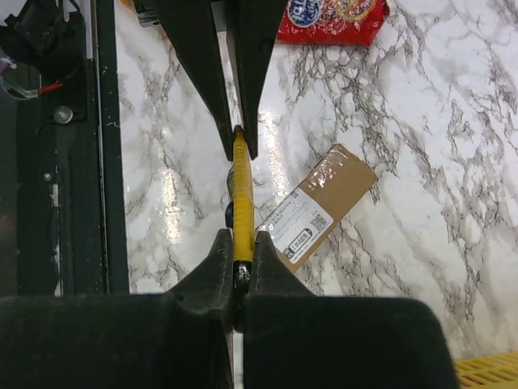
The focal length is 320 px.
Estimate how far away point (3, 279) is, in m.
0.460
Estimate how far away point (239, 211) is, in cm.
14.6
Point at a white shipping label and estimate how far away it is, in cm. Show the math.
Location: (299, 220)
Opposite edges: (277, 207), (313, 241)
Apparent span = √((313 - 277)² + (241 - 207)²) = 50 px
Real span ≈ 6.1 cm
Distance = focal length · real span / apparent span = 320 · 6.1 / 50 = 39.0 cm
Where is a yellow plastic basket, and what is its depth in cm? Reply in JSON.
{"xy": [491, 372], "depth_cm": 3.0}
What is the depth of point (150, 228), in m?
0.476
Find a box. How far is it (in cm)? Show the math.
Location: (341, 178)
Opposite edges: (296, 188), (336, 224)
Apparent span = √((336 - 296)² + (224 - 188)²) = 54 px
Real span ≈ 6.8 cm
Distance = focal length · real span / apparent span = 320 · 6.8 / 54 = 40.3 cm
